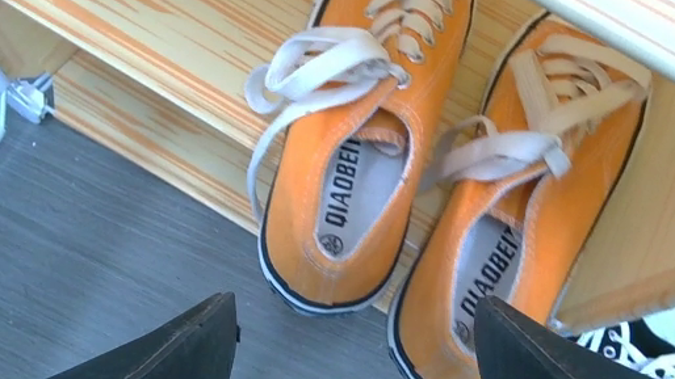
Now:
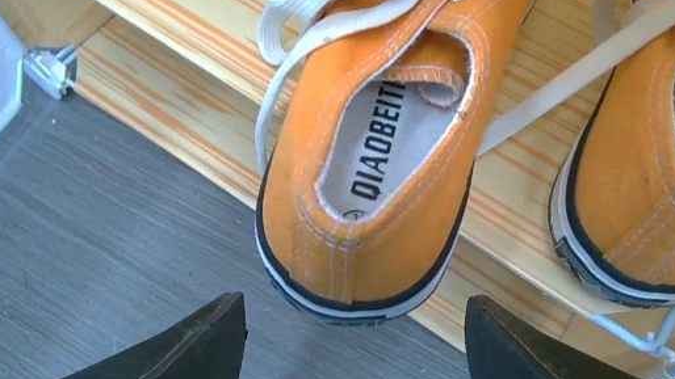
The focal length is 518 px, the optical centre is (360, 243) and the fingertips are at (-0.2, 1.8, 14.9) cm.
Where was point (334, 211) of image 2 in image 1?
[325, 250]
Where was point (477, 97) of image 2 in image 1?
[414, 166]
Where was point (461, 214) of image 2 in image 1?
[404, 236]
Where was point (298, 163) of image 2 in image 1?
[298, 215]
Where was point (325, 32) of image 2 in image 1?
[306, 106]
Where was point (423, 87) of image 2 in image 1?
[377, 144]
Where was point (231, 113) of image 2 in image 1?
[203, 134]
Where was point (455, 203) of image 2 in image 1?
[401, 231]
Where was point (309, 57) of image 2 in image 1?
[294, 123]
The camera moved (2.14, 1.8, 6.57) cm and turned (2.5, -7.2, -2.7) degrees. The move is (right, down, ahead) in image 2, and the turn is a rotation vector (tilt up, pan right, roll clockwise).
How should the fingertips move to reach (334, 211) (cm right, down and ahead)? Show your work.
In image 1: (325, 250)
Lens distortion: small
Without the rotation = (325, 250) rotated by (-2.5, 7.2, 2.7) degrees = (389, 273)
Shift in y = 273 − 211 = 62 px
Pixels from centre = 273 − 243 = 30 px
Depth = (focal length × move down − pixels from centre × move ahead) ÷ shift = (518 × 1.8 − 30 × 6.57) ÷ 62 = (932.4 − 197.1) ÷ 62 = 735.3 ÷ 62 = 11.9 cm
Right of the camera = (x − centre x) × depth ÷ focal length = (334 − 360) × 11.9 ÷ 518 = -0.6 cm
Down from the camera = (y − centre y) × depth ÷ focal length = (211 − 243) × 11.9 ÷ 518 = -0.7 cm
From the fingertips = (right, down, depth) − fingertips = (-0.6, -0.7, 11.9) − (-0.2, 1.8, 14.9) = (-0.4, -2.5, -3.0) cm
Is that point where the fingertips would close? no
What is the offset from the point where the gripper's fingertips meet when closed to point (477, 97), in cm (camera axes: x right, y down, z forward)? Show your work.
In image 1: (414, 166)
Lens distortion: small
Without the rotation = (414, 166) rotated by (-2.5, 7.2, 2.7) degrees = (484, 192)
Shift in y = 192 − 97 = 95 px
Pixels from centre = 192 − 243 = -51 px
Depth = (focal length × move down − pixels from centre × move ahead) ÷ shift = (518 × 1.8 − (-51) × 6.57) ÷ 95 = (932.4 − (-335.07)) ÷ 95 = 1267.47 ÷ 95 = 13.3 cm
Right of the camera = (x − centre x) × depth ÷ focal length = (477 − 360) × 13.3 ÷ 518 = 3.0 cm
Down from the camera = (y − centre y) × depth ÷ focal length = (97 − 243) × 13.3 ÷ 518 = -3.7 cm
From the fingertips = (right, down, depth) − fingertips = (3.0, -3.7, 13.3) − (-0.2, 1.8, 14.9) = (3.2, -5.5, -1.6) cm
Is that point where the fingertips would close? no
